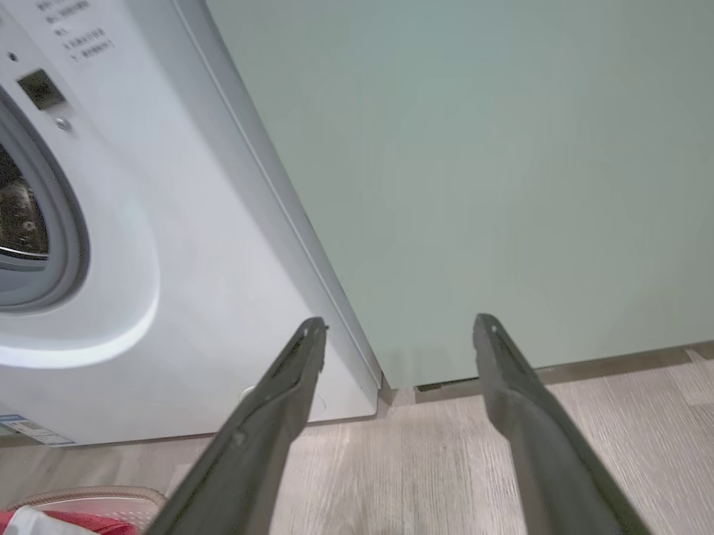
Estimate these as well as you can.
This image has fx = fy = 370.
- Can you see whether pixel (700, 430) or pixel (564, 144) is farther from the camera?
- Pixel (700, 430) lies farther out.
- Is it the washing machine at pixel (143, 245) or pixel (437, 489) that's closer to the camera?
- It looks like the washing machine at pixel (143, 245) is nearer.
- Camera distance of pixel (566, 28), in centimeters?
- I'd estimate 19.8 centimetres.
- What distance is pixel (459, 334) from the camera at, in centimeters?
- It's 38.6 centimetres away.
